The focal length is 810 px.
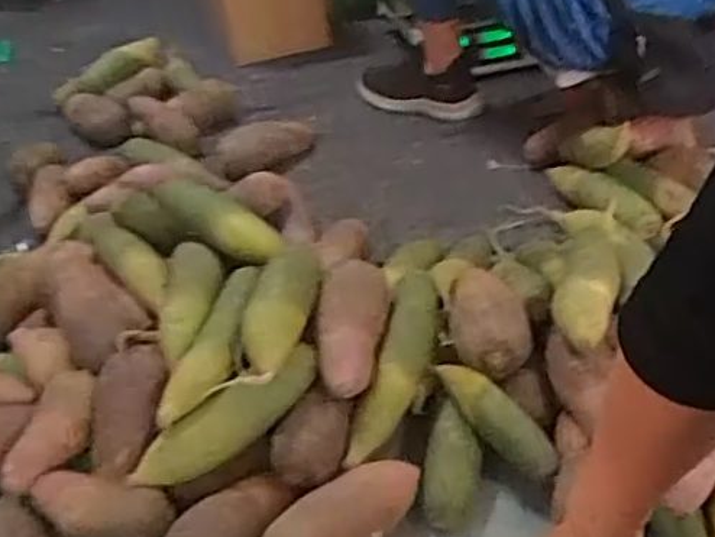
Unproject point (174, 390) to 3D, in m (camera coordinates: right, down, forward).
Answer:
(-0.171, 0.114, 0.755)

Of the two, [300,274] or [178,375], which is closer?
[178,375]

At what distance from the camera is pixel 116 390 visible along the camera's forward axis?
807 millimetres

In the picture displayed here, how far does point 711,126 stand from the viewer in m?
1.194

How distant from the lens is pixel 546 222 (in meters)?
1.151

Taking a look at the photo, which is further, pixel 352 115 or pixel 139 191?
pixel 352 115

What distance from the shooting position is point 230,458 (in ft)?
2.513

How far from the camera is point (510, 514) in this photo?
2.582ft

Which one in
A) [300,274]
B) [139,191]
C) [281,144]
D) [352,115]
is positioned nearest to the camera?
[300,274]

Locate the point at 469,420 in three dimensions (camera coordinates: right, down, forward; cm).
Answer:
(11.3, 15.3, 80.6)

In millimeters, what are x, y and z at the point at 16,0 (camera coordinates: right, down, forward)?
(-855, -672, 2059)

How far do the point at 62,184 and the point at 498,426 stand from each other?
2.624ft

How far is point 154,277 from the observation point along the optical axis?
3.013ft

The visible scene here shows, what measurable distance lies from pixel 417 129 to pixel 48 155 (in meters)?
0.624

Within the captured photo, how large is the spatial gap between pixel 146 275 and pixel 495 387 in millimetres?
412

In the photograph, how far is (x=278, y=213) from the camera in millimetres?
1078

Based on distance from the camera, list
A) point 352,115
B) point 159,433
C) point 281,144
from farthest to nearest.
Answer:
point 352,115 → point 281,144 → point 159,433

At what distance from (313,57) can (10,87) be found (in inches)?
24.11

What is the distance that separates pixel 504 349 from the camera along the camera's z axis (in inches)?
31.25

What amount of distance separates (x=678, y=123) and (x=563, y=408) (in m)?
0.572

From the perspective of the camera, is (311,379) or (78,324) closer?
(311,379)

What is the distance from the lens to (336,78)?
1614mm

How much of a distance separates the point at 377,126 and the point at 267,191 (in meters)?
0.445
